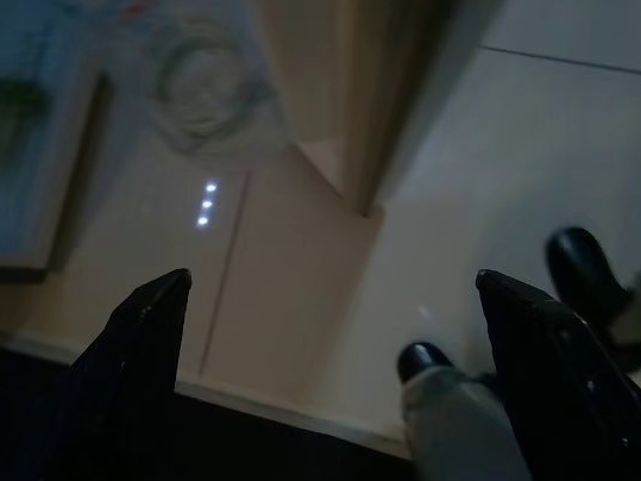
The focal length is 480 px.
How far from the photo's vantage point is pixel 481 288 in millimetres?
114

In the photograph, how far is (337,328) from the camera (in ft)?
2.117

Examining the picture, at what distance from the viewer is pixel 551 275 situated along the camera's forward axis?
2.074 ft

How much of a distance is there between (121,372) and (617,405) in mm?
75

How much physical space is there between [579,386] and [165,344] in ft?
0.239

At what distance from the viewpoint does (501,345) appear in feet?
0.340

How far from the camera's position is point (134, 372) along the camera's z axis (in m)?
0.077

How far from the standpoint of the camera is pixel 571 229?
64.1 cm

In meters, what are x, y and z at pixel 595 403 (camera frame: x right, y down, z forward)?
(0.041, 0.024, 0.072)

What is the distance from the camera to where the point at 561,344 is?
8.0 centimetres

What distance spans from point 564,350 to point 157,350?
71 mm

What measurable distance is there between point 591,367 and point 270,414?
0.611 metres

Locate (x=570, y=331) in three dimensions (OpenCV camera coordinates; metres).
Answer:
(0.042, 0.015, 0.082)

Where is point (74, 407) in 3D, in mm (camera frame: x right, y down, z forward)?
(-36, 24, 67)

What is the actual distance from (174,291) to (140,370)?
0.024m

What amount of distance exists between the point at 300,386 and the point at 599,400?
1.972ft

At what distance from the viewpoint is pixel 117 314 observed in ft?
0.281

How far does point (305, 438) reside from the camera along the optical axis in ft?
2.059
